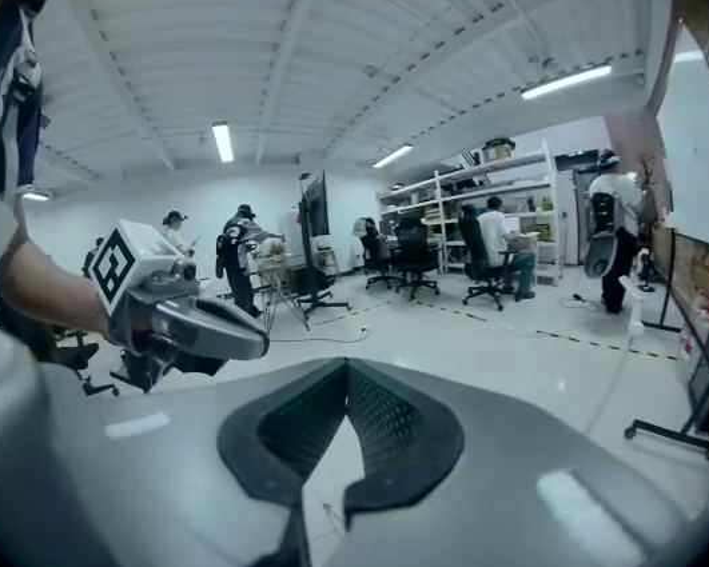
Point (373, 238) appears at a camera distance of 3.0 m.
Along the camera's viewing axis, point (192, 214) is 2.9 m out.
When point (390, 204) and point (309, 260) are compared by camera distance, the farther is point (390, 204).
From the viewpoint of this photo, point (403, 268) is 2.6 m away.
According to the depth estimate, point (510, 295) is 2.1 m from the camera.
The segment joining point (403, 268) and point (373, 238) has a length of 0.7 m.
